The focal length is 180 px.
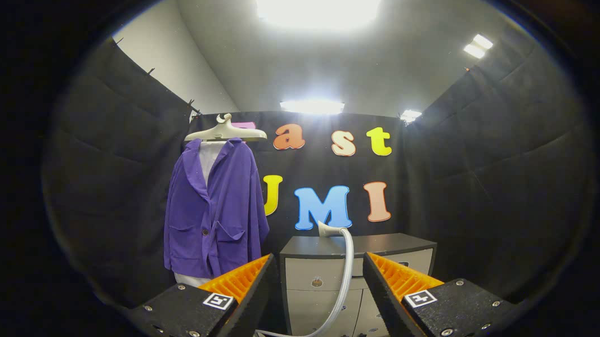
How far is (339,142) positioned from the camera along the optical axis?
1.30m

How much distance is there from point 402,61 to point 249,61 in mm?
2263

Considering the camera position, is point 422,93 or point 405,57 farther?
point 422,93

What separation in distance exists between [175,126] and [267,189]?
98.6cm

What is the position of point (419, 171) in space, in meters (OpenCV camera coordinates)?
(0.757, 0.012, 1.007)

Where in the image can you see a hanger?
(226,132)

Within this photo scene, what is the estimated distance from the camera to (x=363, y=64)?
2.23m

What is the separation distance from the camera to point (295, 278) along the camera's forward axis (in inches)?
18.36

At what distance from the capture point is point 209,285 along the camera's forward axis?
8.4cm

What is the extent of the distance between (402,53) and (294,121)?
2.06 m

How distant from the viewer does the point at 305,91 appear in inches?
122.20

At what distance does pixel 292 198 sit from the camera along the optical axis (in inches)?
45.99

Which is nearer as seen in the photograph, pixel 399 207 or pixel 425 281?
pixel 425 281

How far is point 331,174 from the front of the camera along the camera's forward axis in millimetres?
1208

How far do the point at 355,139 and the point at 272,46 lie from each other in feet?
6.57

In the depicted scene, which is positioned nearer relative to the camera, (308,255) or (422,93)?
(308,255)

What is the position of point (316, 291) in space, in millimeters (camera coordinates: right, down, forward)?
(38, 437, 450)

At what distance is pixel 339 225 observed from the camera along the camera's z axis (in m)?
1.06
